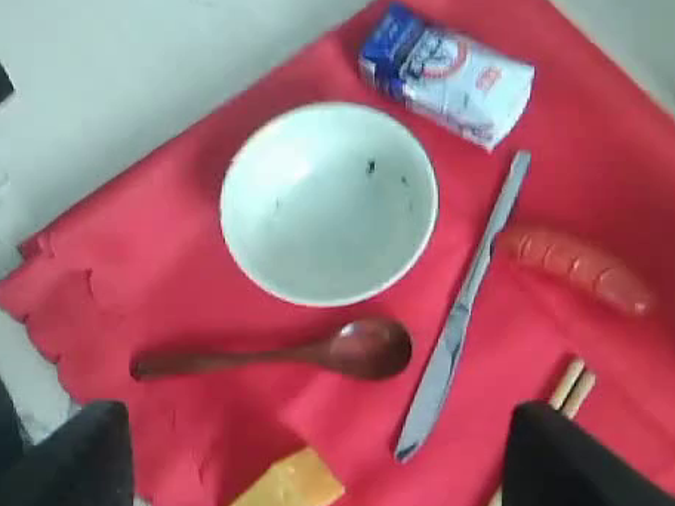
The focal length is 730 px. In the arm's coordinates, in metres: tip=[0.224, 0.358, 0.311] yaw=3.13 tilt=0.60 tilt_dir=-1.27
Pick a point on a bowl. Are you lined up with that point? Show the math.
Bowl: pixel (329, 204)
Going straight down, the gripper lands at: (416, 422)
Gap right in the image ≈ -0.055 m
Gap up in the image ≈ 0.138 m
Image right, in the arm's axes = (cos(yaw), sin(yaw)) = (cos(3.13), sin(3.13)) = (-1.000, 0.012)
Image up, in the arm's axes = (-sin(yaw), cos(yaw)) = (-0.012, -1.000)
Move = gap right · image right + gap up · image up = -0.055 · (-1.000, 0.012) + 0.138 · (-0.012, -1.000) = (0.053, -0.139) m
New position = tip + move = (0.224, 0.358) + (0.053, -0.139) = (0.277, 0.219) m
Distance to move = √(0.053² + (-0.139)²) = 0.149 m
Lined up (within 0.02 m)? 0.149 ≥ 0.02, so no
